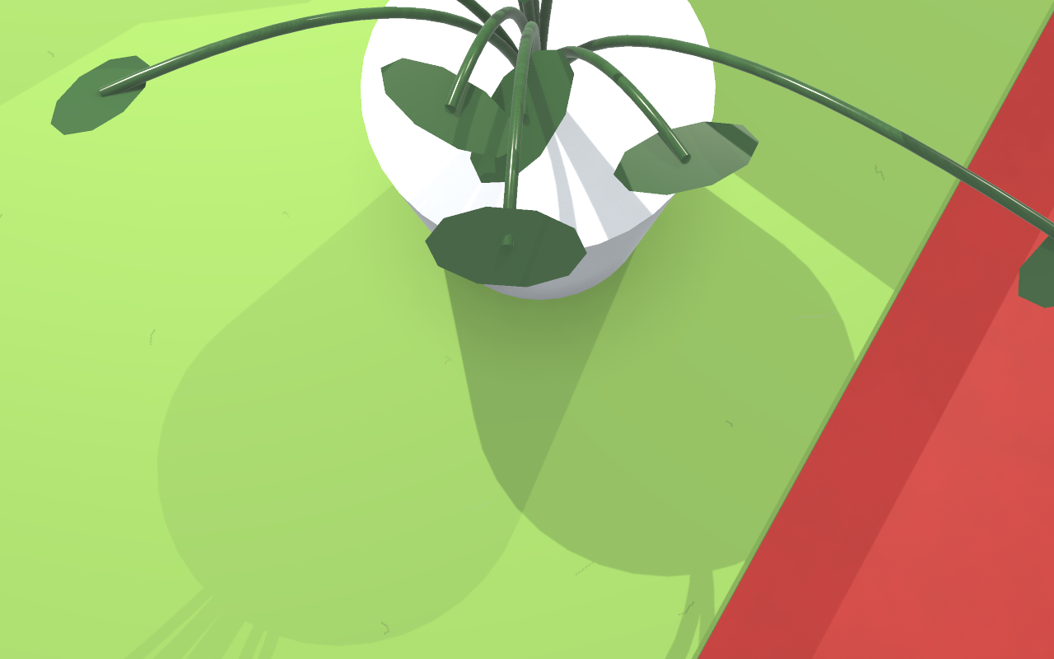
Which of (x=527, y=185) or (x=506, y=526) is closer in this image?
(x=527, y=185)

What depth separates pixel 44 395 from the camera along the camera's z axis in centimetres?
94.0

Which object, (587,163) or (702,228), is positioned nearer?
(587,163)

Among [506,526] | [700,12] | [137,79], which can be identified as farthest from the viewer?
[700,12]

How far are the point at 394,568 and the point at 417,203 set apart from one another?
172 mm

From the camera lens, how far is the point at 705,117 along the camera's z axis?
840 millimetres

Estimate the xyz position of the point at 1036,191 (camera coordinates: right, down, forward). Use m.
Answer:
(0.454, -0.123, 1.946)

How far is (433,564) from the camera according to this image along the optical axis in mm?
917

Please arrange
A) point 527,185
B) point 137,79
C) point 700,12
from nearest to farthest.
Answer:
point 137,79, point 527,185, point 700,12

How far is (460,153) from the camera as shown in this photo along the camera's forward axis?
32.95 inches

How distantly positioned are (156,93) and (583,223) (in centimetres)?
25.0

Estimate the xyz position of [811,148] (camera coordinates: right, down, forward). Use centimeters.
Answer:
(12.6, -8.0, 96.8)

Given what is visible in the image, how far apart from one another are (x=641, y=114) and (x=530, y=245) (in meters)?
0.212

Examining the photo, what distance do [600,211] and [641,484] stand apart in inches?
5.82

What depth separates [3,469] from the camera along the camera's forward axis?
931 mm

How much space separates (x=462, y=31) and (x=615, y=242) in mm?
102

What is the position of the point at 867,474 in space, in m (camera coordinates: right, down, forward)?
(0.292, 0.125, 1.874)

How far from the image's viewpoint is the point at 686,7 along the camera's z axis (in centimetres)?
85.3

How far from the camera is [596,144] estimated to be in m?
0.837

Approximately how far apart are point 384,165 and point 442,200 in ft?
0.087

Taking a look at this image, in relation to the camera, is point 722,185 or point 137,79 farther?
point 722,185

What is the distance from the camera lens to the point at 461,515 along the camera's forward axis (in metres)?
0.923

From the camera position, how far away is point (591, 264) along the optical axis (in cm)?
87.3
